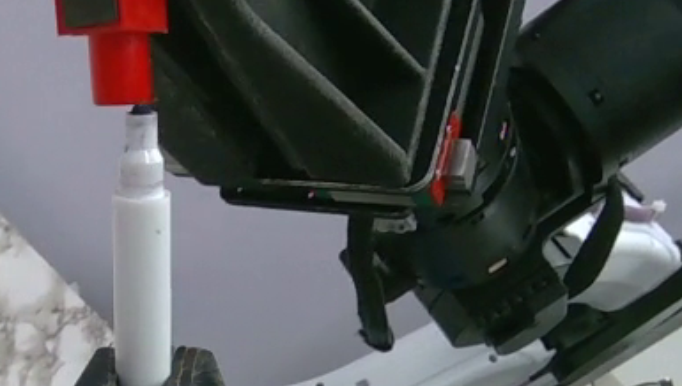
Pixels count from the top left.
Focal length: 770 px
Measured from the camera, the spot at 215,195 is 0.739 m away.
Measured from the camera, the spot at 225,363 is 0.791 m away.
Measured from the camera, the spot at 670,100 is 0.256 m away.
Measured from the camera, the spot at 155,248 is 0.114 m away.
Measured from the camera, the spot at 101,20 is 0.105 m away.
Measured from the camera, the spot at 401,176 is 0.156 m away.
